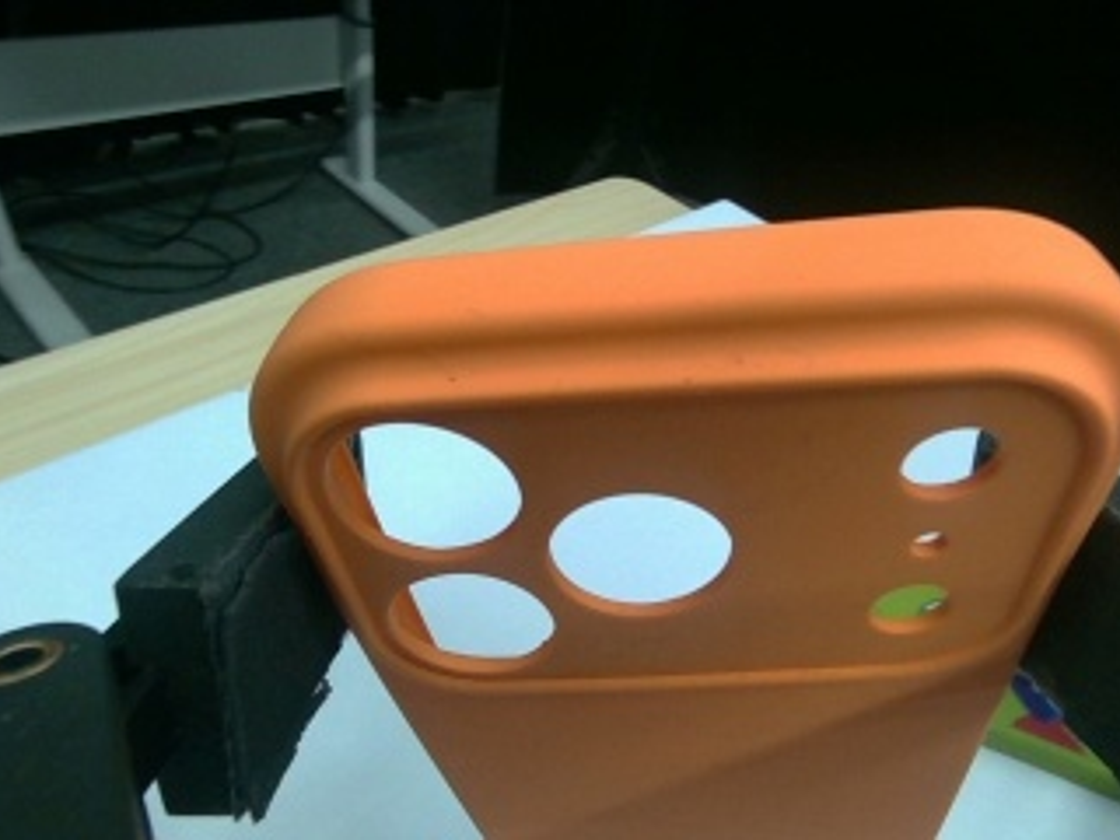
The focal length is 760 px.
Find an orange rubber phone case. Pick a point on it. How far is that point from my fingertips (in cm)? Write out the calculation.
Where the fingertips would meet: at (663, 470), depth ~ 11.4 cm
Orange rubber phone case: at (726, 369), depth ~ 5.7 cm
Ahead = object depth - fingertip depth = 5.7 - 11.4 = -5.7 cm
Right of the fingertips ~ 0.0 cm
Down from the fingertips ~ -1.1 cm
Distance = sqrt(ahead**2 + right**2 + down**2) = sqrt((-5.7)**2 + 0.0**2 + (-1.1)**2) = 5.8 cm
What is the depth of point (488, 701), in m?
0.087
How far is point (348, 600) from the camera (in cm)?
7.8
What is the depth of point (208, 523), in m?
0.072
